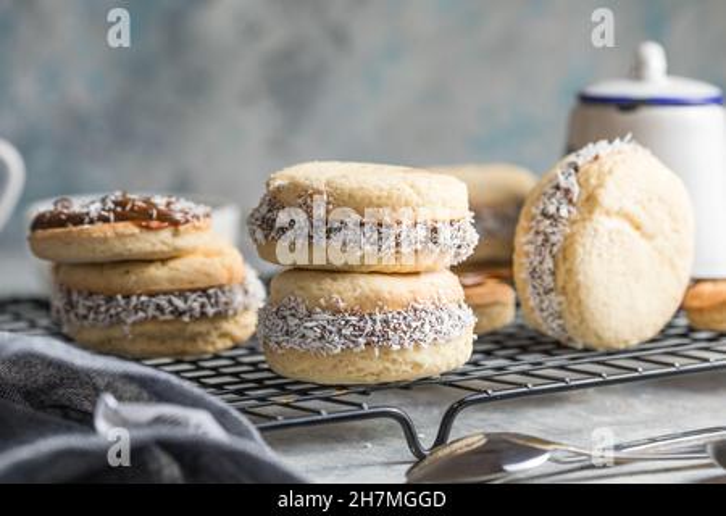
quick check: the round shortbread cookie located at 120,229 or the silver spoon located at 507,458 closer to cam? the silver spoon
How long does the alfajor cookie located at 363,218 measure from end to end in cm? 6.3 cm
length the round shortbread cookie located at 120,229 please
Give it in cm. 5.6 cm
